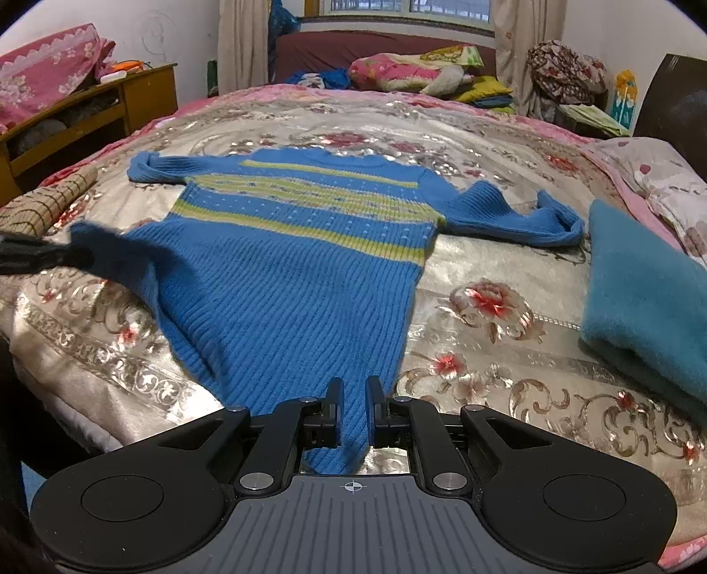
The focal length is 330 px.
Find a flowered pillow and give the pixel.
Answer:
(654, 176)

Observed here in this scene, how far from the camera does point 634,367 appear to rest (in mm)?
224

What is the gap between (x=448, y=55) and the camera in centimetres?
154.2

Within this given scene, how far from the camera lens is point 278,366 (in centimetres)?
22.9

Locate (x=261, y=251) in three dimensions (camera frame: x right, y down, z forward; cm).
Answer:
(-9.1, -5.1, 31.0)

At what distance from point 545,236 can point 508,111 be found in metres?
1.685

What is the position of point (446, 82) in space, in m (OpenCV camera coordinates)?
(0.501, -1.209, 1.446)

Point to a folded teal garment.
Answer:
(648, 300)

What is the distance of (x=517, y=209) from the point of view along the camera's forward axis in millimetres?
429

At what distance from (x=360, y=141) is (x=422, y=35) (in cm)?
191.1

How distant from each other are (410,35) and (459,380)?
2377 mm

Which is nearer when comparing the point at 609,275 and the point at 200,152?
the point at 609,275

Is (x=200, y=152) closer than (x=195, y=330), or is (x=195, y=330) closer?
(x=195, y=330)

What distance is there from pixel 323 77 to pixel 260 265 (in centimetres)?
204.1

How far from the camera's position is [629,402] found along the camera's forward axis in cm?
21.4

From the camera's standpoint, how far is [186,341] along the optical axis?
242 mm

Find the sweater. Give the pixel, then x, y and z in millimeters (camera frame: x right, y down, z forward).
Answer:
(286, 283), at (-60, -19, 286)

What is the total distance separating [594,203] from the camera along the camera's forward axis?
40.8 cm

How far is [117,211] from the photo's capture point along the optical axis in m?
0.402

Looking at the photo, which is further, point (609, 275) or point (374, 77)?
point (374, 77)

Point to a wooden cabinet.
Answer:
[88, 109]
